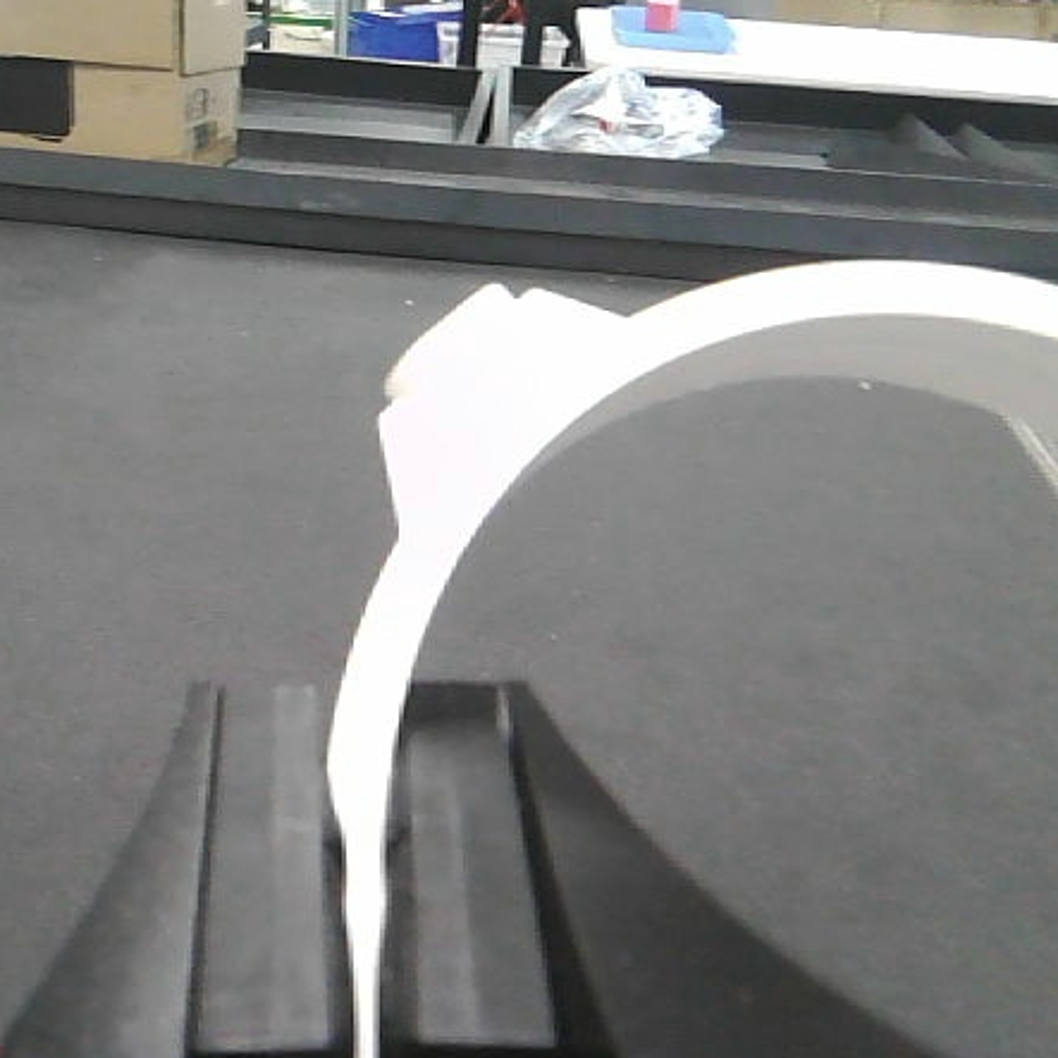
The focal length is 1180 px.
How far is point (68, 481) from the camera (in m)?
0.801
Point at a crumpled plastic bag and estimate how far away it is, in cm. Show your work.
Pixel: (612, 113)
Edge pixels: (540, 105), (721, 118)
Apparent span = sqrt((721 - 540)^2 + (118 - 105)^2) = 181 px
Real span: about 27.5 cm
Distance = focal length * real span / apparent span = 1180 * 27.5 / 181 = 179.3 cm
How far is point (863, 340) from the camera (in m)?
0.150
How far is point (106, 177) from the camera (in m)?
1.180
